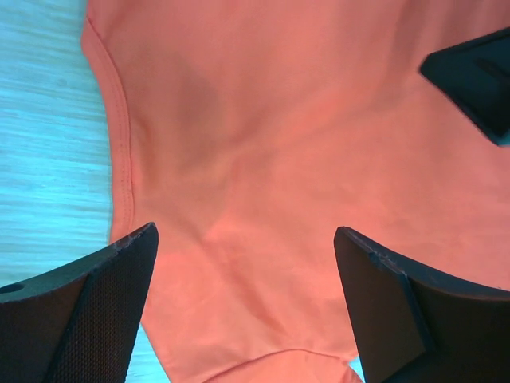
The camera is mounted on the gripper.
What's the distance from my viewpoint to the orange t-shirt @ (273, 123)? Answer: 22.9 centimeters
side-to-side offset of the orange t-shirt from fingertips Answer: Right by 1.7 centimeters
